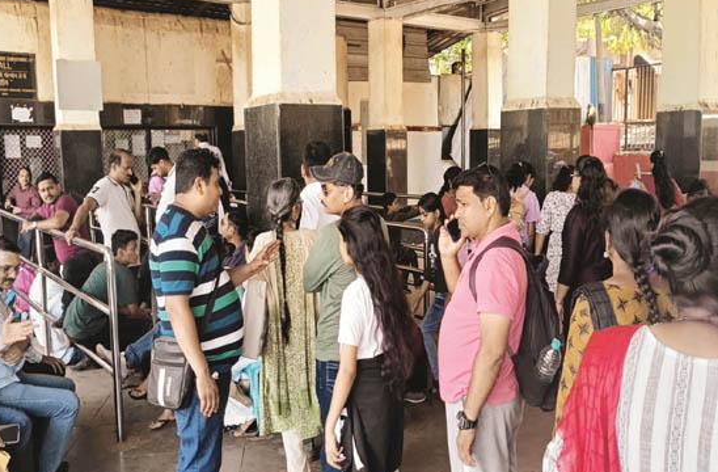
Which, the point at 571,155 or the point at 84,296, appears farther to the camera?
the point at 571,155

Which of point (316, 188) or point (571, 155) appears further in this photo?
point (571, 155)

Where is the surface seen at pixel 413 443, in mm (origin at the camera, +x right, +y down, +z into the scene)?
(298, 1136, 3463)

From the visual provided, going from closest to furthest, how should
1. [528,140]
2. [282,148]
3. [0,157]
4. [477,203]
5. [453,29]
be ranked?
1. [477,203]
2. [282,148]
3. [528,140]
4. [0,157]
5. [453,29]

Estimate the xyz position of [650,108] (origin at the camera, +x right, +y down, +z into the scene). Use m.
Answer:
(6.91, -3.03, 14.98)

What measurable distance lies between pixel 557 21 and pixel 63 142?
230 inches

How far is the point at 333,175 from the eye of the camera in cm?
276

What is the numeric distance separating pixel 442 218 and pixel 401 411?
1.99m

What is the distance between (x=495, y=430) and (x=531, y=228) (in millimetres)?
3265

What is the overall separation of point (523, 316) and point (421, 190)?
11413mm

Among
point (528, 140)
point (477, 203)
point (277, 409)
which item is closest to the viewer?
point (477, 203)

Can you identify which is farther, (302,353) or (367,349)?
(302,353)

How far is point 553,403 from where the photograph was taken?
2088mm

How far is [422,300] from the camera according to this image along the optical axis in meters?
5.03

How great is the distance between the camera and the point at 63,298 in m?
4.66

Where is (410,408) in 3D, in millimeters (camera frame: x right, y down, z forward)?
(320, 1065, 3912)

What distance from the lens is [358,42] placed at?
12.5m

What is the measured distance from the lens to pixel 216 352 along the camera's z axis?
8.21 feet

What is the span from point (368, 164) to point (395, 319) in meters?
9.05

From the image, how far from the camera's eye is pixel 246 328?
9.12ft

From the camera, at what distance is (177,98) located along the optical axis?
31.9 feet

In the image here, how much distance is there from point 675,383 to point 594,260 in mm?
2338

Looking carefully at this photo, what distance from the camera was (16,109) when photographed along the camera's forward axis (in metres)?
8.37
